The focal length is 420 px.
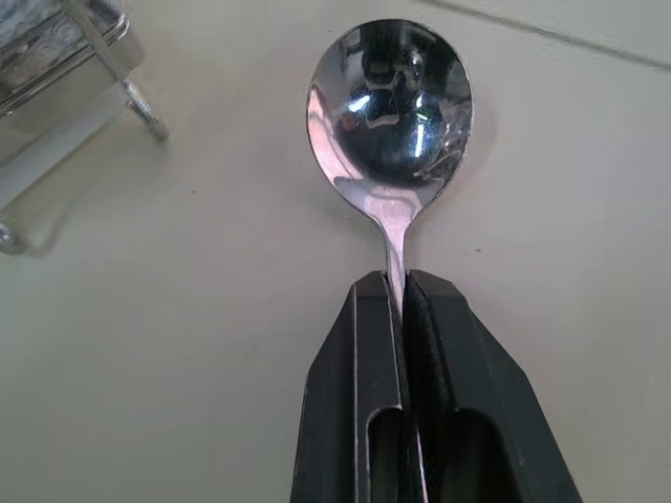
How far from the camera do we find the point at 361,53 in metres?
0.105

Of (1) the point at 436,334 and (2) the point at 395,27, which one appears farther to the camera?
(2) the point at 395,27

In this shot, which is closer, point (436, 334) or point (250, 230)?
point (436, 334)

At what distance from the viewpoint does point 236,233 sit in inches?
4.44

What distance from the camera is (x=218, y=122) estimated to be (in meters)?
0.127

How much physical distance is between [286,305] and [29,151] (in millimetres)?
97

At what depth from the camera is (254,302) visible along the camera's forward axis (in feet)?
0.342

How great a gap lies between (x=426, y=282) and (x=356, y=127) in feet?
0.149

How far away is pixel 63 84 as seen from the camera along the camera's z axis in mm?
121

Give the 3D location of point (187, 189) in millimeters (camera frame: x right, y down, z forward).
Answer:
(-42, -18, 120)

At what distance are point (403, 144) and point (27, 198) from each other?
11.3 cm

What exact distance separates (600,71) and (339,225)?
94 mm

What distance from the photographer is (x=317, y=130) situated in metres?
0.105

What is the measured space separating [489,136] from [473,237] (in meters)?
0.032

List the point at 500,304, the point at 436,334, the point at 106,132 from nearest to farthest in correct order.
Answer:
the point at 436,334 < the point at 500,304 < the point at 106,132

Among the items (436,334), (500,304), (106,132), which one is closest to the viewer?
(436,334)

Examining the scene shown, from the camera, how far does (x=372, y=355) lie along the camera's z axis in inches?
2.59

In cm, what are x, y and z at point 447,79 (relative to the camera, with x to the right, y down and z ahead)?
(3.0, -4.4, 10.6)

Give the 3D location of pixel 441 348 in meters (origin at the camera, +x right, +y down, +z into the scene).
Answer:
(0.018, 0.015, 0.065)

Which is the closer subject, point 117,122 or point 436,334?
point 436,334

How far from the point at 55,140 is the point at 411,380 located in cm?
12.9

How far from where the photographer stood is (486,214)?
109 mm

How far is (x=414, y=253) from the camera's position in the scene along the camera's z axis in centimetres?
10.6
